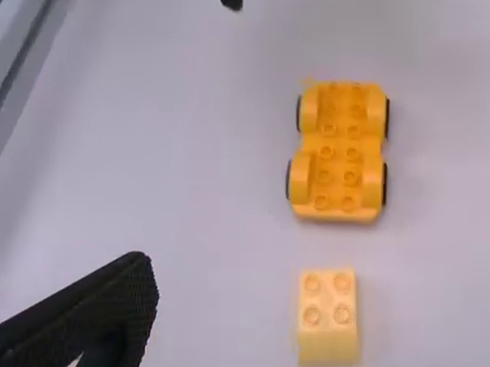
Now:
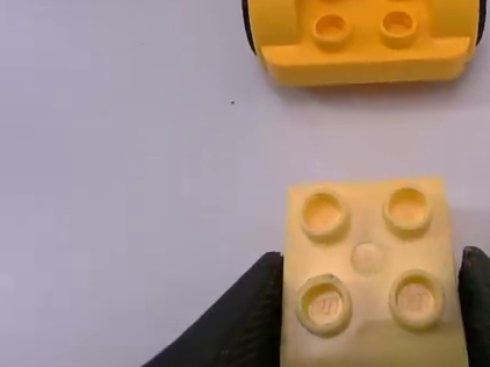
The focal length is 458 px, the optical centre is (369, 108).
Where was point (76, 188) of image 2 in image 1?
[207, 252]
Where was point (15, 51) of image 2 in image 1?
[173, 178]
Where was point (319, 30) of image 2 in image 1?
[316, 201]
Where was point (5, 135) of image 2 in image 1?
[173, 223]
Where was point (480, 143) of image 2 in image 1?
[380, 249]
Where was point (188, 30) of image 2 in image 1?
[255, 176]
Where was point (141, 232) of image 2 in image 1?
[236, 275]
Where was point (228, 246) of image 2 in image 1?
[271, 284]
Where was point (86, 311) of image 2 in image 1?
[215, 306]
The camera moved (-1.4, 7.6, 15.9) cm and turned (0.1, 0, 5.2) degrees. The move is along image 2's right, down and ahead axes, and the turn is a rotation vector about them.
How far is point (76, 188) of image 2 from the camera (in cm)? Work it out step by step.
Match in image 1: (207, 252)
Lens distortion: small
With the camera's turn undone = (207, 252) rotated by (-0.1, 0, -5.2) degrees = (221, 267)
Parallax in x = 221 - 76 = 145 px
Pixels from centre = 221 - 369 = -148 px
Depth = (focal length × move right - pixels from centre × move ahead) / parallax = (458 × (-1.4) - (-148) × 15.9) / 145 = (-641.2 - (-2353.2)) / 145 = 1712 / 145 = 11.8 cm
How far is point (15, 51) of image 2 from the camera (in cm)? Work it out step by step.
Match in image 1: (173, 178)
Lens distortion: too large to triangulate
Estimated depth ≈ 14.1 cm
